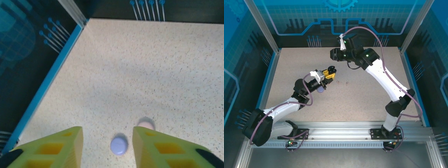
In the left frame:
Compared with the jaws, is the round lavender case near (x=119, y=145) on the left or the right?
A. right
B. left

A

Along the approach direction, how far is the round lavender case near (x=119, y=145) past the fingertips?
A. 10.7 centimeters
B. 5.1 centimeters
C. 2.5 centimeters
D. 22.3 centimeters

D

